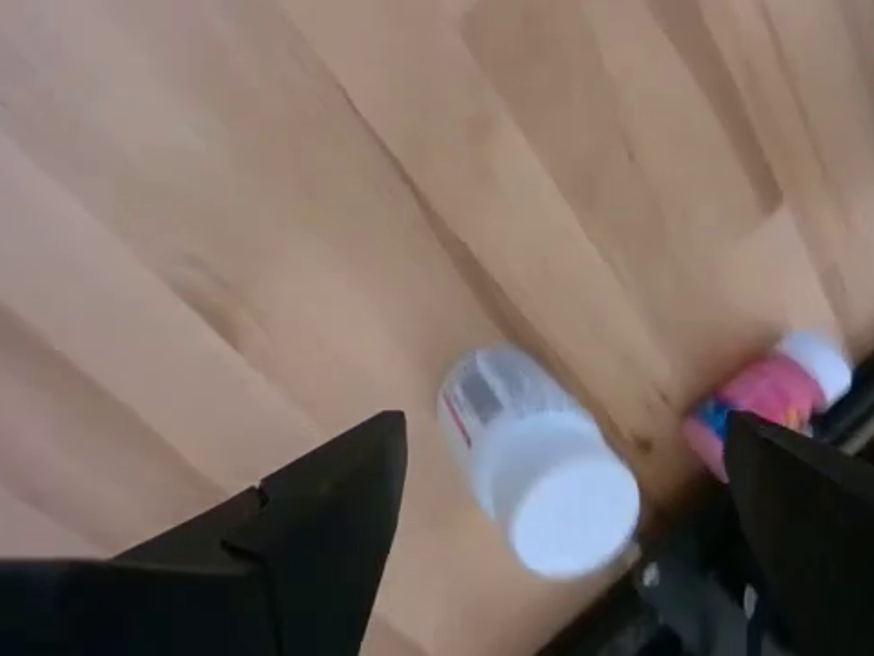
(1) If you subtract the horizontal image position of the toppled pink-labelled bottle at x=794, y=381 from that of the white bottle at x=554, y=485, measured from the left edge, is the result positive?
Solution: No.
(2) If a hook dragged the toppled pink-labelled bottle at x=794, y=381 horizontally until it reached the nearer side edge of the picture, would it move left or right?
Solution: Right.
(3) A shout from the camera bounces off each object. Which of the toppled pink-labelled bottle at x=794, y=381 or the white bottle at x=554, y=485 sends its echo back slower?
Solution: The toppled pink-labelled bottle.
